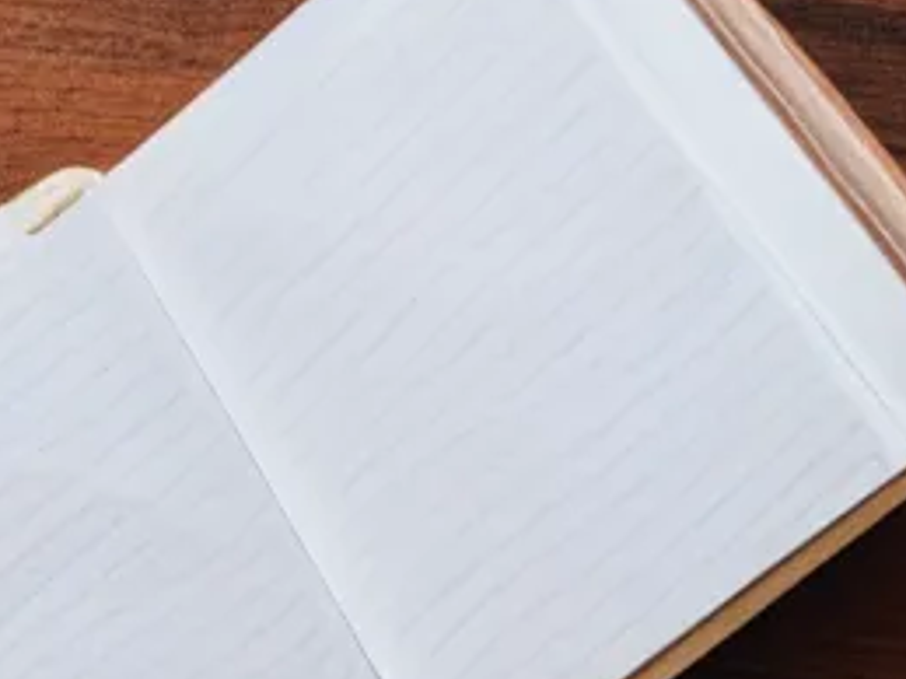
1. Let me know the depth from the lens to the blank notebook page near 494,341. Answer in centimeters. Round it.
84 centimetres
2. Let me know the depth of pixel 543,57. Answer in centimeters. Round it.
85 centimetres
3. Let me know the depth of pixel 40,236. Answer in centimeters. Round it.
85 centimetres
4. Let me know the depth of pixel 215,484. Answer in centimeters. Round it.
84 centimetres
